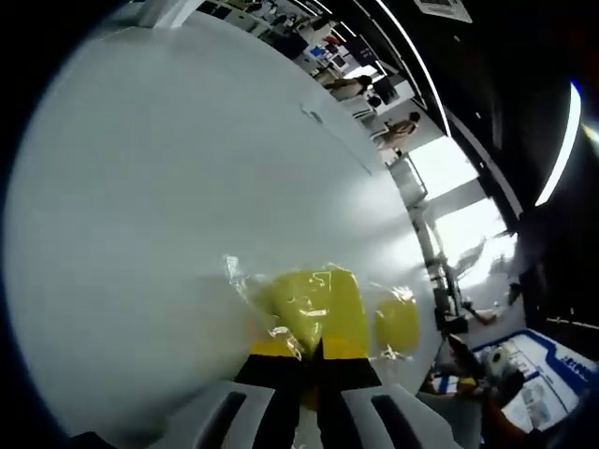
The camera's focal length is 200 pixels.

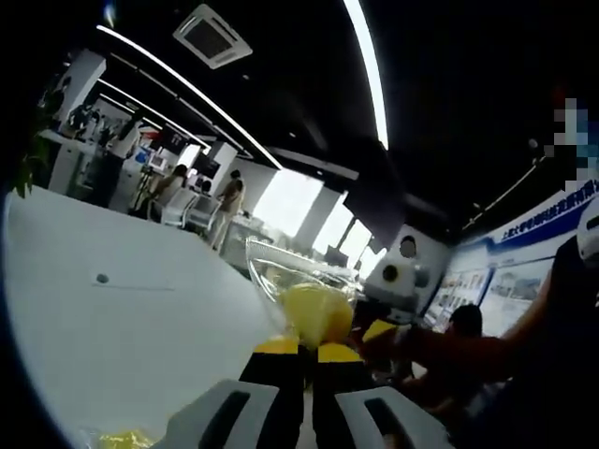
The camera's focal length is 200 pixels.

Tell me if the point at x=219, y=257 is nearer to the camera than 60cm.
nope
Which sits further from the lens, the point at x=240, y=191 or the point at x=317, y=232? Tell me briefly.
The point at x=317, y=232, I'd say.
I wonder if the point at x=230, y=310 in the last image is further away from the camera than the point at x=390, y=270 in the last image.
yep
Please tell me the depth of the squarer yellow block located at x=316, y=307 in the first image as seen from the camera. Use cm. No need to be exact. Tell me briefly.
Somewhere near 11cm.
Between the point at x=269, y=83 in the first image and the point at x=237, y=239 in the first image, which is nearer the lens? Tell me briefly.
It looks like the point at x=237, y=239 in the first image is nearer.
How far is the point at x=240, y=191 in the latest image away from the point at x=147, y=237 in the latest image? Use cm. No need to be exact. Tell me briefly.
It comes to 271cm.
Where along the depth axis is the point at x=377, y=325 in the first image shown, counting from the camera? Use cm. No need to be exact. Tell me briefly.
Its depth is about 22cm.
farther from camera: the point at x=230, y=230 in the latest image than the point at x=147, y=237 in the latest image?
yep
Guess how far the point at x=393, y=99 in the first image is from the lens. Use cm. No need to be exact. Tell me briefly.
The camera is 250cm from the point at x=393, y=99 in the first image.
